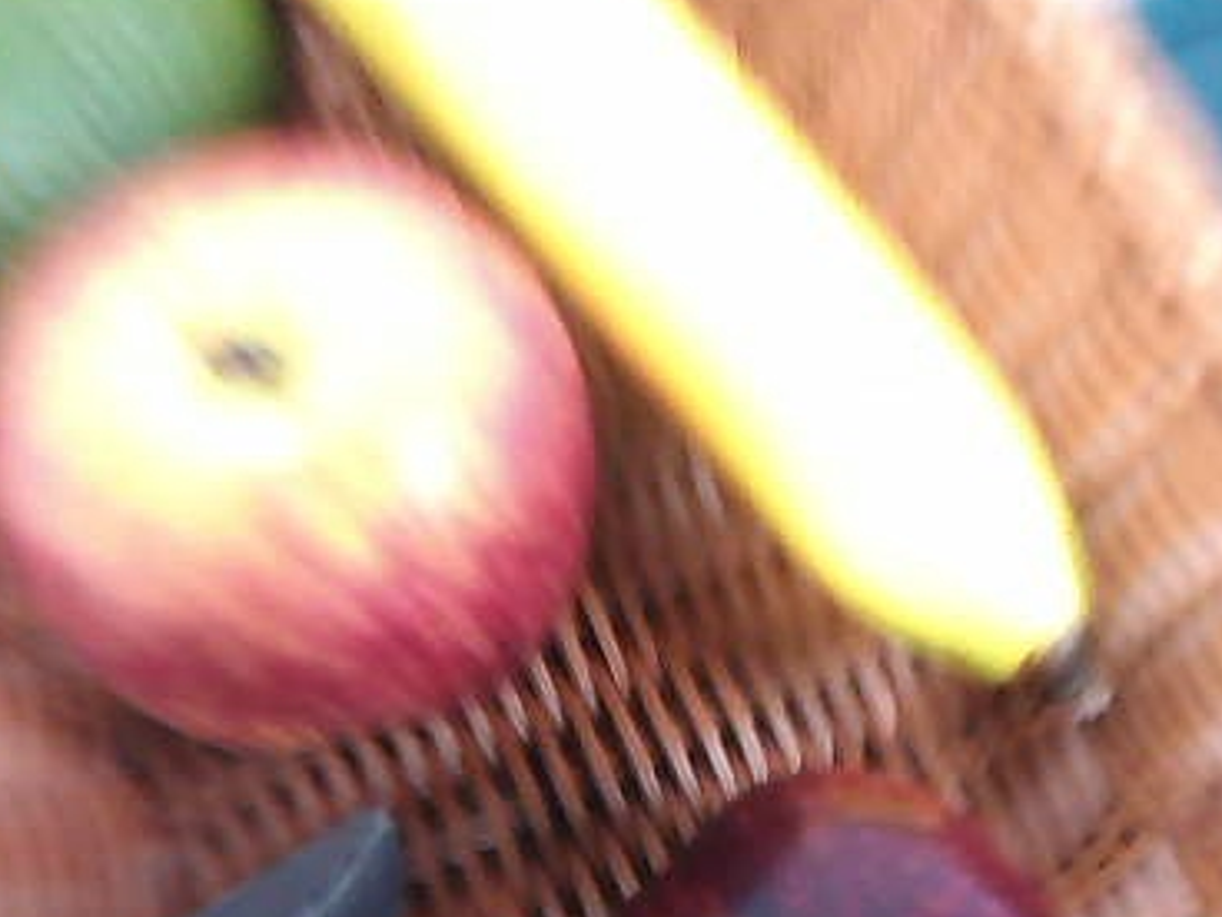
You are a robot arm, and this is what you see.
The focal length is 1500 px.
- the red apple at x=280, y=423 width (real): 3 in
